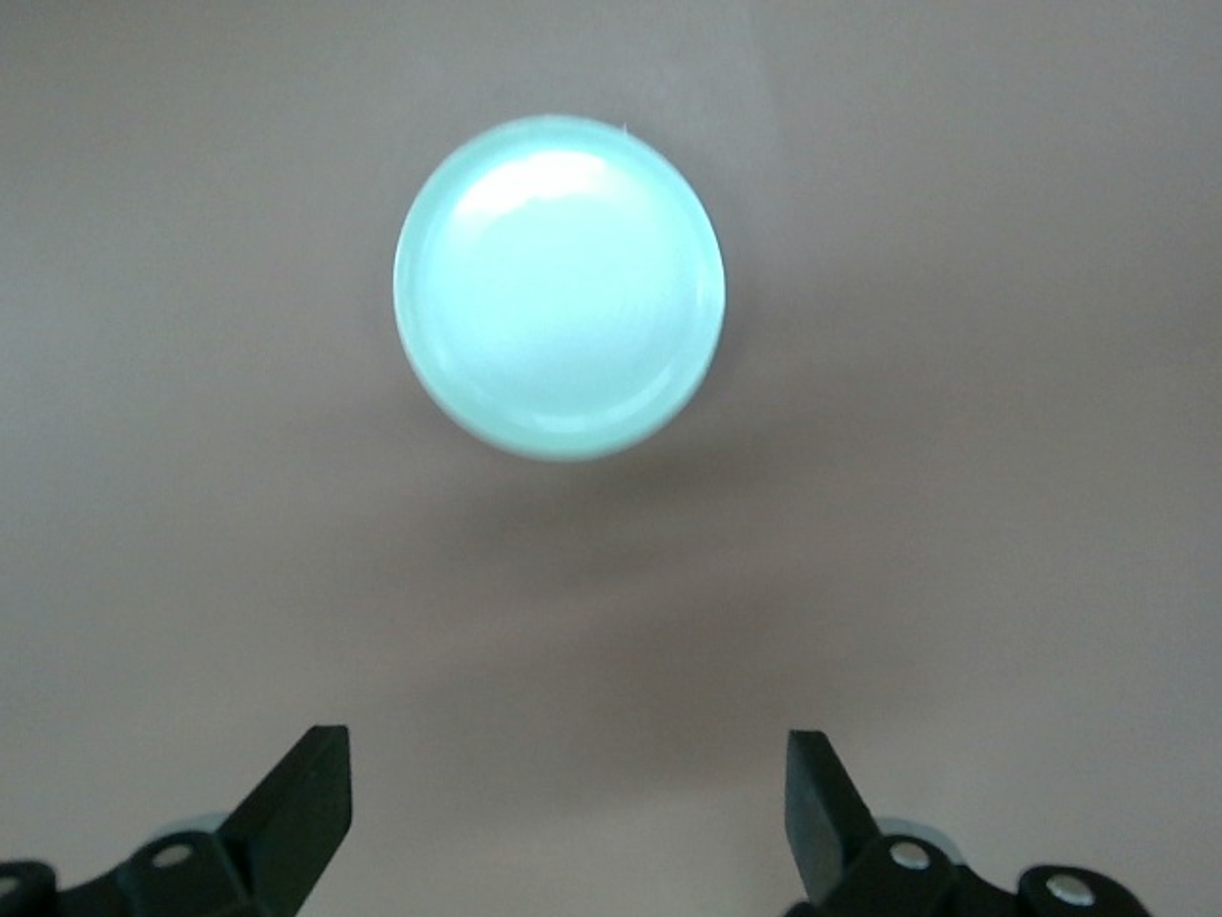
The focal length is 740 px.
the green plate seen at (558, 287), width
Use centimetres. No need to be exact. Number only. 19
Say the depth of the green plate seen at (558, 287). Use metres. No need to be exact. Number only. 0.43
